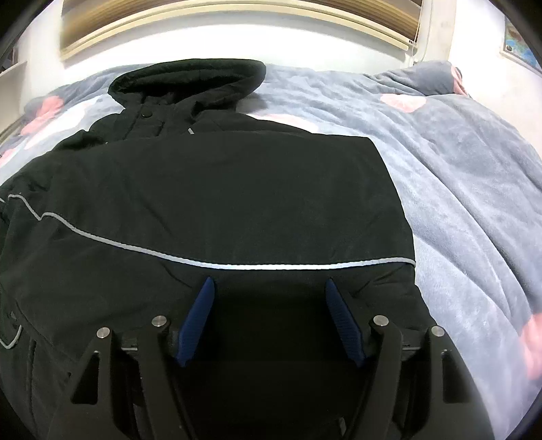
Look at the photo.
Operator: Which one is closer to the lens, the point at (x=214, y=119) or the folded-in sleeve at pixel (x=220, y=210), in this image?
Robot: Of the point at (x=214, y=119) and the folded-in sleeve at pixel (x=220, y=210), the shallower in depth is the folded-in sleeve at pixel (x=220, y=210).
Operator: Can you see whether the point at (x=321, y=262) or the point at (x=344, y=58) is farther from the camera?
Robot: In this photo, of the point at (x=321, y=262) and the point at (x=344, y=58), the more distant one is the point at (x=344, y=58).
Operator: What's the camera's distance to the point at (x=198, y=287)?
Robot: In camera coordinates, the point at (x=198, y=287) has a depth of 84 millimeters.
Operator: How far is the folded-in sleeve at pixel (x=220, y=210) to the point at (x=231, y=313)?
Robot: A string stretched from the folded-in sleeve at pixel (x=220, y=210) to the point at (x=231, y=313) would measure 58 millimeters.
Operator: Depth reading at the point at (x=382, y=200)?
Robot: The photo places the point at (x=382, y=200) at a depth of 126 millimeters.
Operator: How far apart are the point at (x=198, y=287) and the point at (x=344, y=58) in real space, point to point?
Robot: As the crow flies, the point at (x=198, y=287) to the point at (x=344, y=58) is 790 millimeters.
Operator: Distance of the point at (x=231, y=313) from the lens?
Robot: From where the picture was taken, the point at (x=231, y=313) is about 83 millimeters away.
